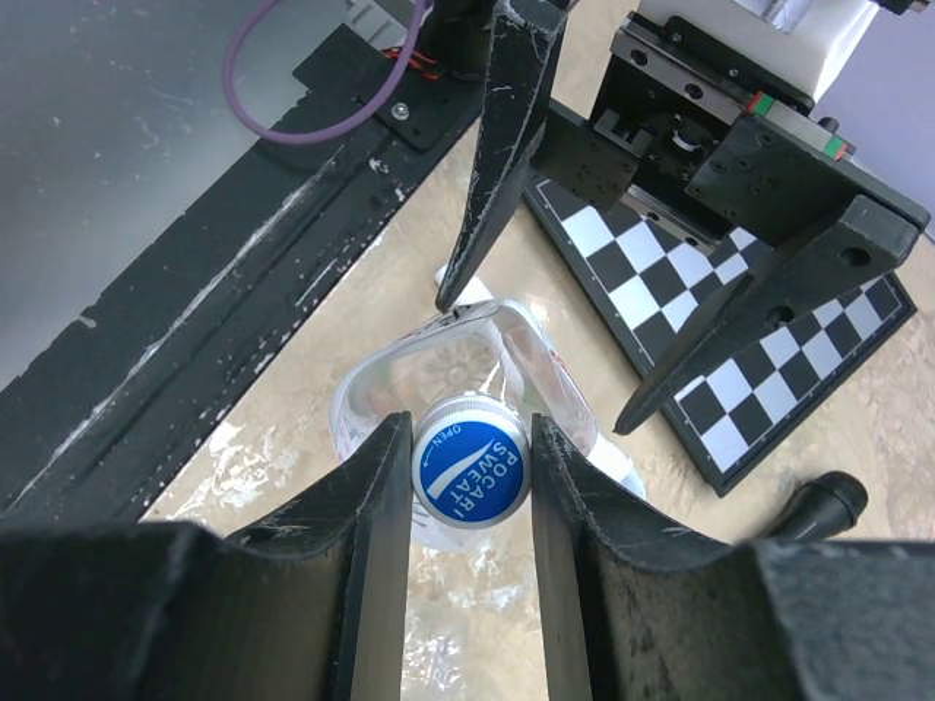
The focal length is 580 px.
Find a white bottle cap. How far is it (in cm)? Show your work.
Location: (472, 466)
Endpoints: (471, 393), (471, 529)
Span in pixels = 529 - 393 = 136 px
Physical span: about 3.2 cm
Depth = focal length * physical span / span in pixels = 580 * 3.2 / 136 = 13.6 cm
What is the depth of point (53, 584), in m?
0.033
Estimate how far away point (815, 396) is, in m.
0.519
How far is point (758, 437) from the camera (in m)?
0.493
